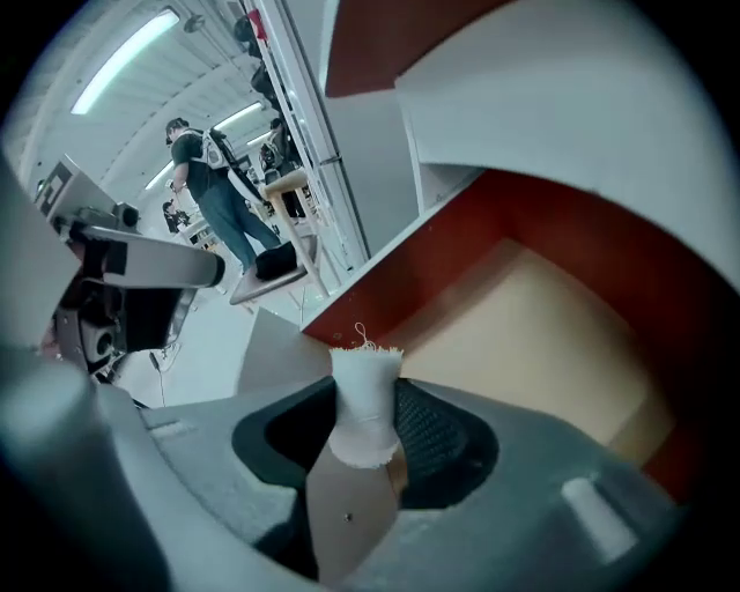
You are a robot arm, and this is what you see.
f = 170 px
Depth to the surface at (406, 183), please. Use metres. About 0.500 metres.
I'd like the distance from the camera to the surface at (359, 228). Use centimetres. Close to 55.9 centimetres.
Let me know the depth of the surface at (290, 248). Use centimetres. I'd say 69.6 centimetres.
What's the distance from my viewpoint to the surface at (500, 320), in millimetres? 158 millimetres.
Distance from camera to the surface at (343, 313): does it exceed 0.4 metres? no
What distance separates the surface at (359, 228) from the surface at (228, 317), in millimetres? Roughly 1530 millimetres.
